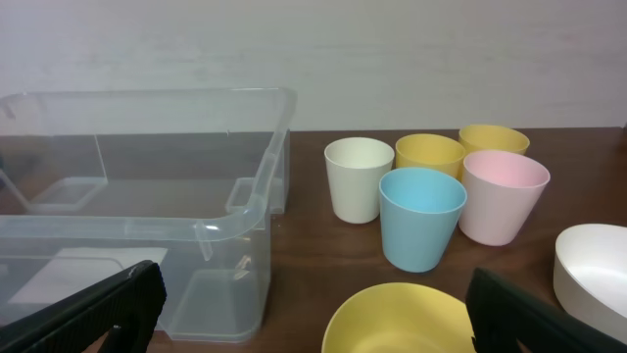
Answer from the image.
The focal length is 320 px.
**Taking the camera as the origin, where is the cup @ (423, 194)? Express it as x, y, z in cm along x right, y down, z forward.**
(11.4, 2.0, 32.0)

